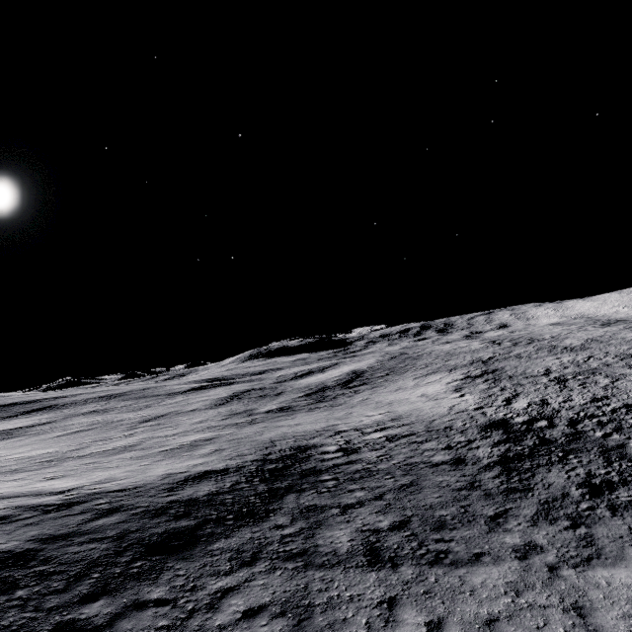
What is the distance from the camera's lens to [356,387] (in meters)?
43.4

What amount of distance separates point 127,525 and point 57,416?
5427 cm

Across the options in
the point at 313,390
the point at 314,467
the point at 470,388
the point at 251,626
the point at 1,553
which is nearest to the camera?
the point at 251,626

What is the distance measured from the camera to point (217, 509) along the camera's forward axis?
12594 mm

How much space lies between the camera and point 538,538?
9.76 m

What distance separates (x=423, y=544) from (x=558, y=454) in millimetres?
10102

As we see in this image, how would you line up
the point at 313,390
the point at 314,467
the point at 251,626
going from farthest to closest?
the point at 313,390
the point at 314,467
the point at 251,626

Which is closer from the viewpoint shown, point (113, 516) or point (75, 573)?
point (75, 573)

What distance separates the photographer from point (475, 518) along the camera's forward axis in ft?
36.0

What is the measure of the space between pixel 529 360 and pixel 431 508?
119ft

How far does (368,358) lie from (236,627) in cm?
6738

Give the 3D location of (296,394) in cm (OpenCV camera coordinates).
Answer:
(-272, 1109, 4462)

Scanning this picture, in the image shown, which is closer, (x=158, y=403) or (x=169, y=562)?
(x=169, y=562)

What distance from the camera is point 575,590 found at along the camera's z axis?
25.5 ft

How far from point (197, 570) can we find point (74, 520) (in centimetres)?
631

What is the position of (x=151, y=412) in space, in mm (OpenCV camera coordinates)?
(-22438, 13140, 43125)

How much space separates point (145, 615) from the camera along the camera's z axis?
740 cm

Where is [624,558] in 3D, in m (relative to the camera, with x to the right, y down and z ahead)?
(8.42, 6.61, 8.62)

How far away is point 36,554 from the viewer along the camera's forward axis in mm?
9680

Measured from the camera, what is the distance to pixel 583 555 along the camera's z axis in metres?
8.89

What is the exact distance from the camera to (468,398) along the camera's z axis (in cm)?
2808

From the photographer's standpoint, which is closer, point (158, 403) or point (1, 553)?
point (1, 553)

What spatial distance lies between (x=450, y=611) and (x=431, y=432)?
14.1 m
